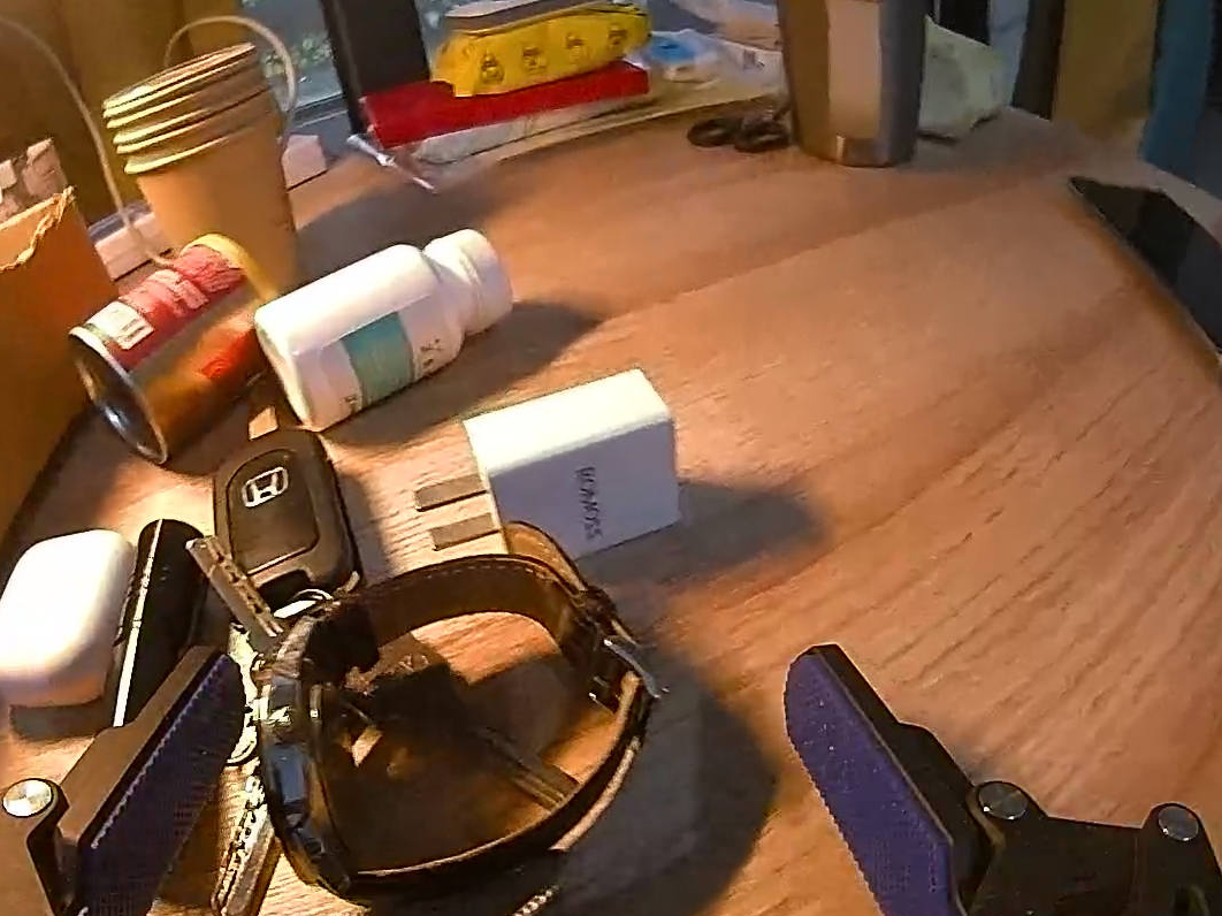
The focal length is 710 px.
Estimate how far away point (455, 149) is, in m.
0.41
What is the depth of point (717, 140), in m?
0.36
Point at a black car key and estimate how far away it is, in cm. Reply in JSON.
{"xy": [277, 503], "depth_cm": 16.9}
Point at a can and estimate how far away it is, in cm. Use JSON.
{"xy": [168, 353], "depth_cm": 20.1}
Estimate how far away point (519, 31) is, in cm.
38.0
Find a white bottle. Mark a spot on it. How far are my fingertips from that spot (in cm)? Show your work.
Where the fingertips would meet: pixel (518, 642), depth ≈ 12.9 cm
White bottle: pixel (392, 317), depth ≈ 20.2 cm
Ahead = object depth - fingertip depth = 20.2 - 12.9 = 7.3 cm
Right of the fingertips ≈ -3.6 cm
Down from the fingertips ≈ -7.4 cm
Straight-line distance = √(ahead² + right² + down²) = √(7.3² + (-3.6)² + (-7.4)²) = 11.0 cm
